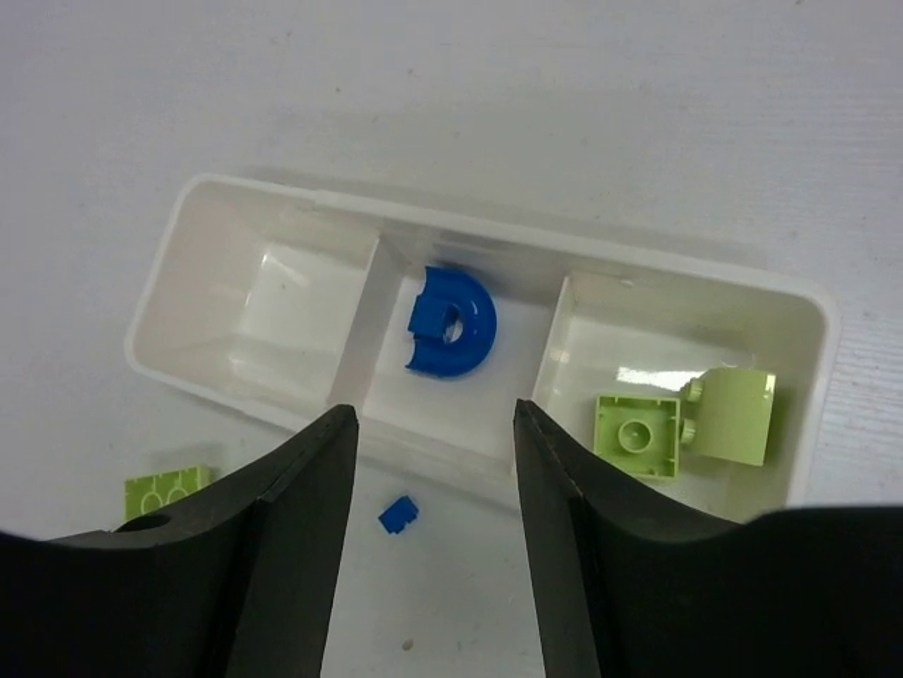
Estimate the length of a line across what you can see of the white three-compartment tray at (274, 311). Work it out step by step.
True span: about 27.3 cm
Opposite edges: (144, 292), (817, 424)
Span in pixels = sqrt((817 - 144)^2 + (424 - 292)^2) = 686 px
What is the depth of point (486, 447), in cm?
25.6
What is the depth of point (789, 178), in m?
0.245
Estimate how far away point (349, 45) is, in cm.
32.7
